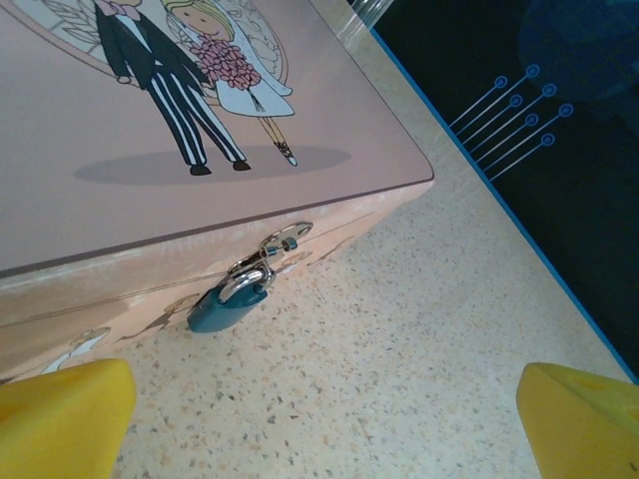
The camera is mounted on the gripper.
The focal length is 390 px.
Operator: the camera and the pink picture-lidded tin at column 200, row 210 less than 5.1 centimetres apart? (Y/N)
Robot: N
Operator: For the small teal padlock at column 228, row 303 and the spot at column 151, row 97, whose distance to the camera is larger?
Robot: small teal padlock at column 228, row 303
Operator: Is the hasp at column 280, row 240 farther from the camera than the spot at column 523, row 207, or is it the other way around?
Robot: spot at column 523, row 207
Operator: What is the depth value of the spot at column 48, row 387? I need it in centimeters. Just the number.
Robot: 7.5
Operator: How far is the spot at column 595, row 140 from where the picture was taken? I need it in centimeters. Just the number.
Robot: 51.4
